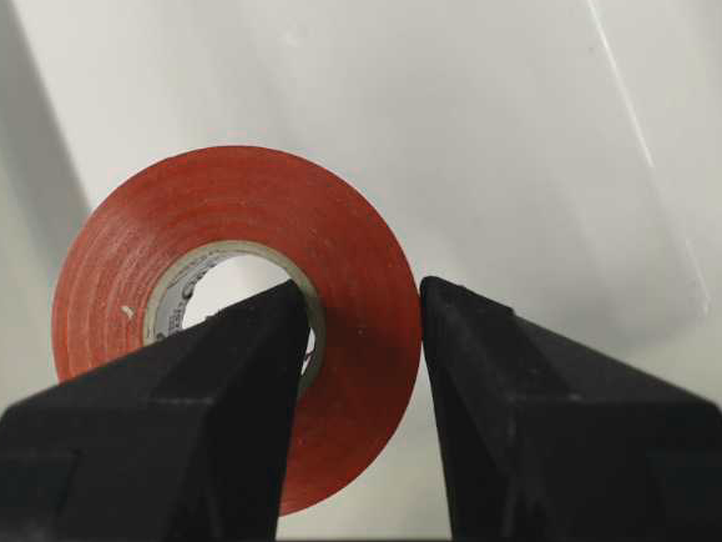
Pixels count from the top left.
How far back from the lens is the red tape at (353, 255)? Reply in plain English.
Looks like 14.3 cm.
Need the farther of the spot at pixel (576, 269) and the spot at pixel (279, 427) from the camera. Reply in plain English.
The farther one is the spot at pixel (576, 269).
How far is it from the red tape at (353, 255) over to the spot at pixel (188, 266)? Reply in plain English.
Approximately 3.0 cm.
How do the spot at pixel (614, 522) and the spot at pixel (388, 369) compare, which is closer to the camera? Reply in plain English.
Going with the spot at pixel (614, 522).
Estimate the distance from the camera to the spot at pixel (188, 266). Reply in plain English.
Approximately 14.6 cm.
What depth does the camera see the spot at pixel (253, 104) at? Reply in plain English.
Close to 23.3 cm.
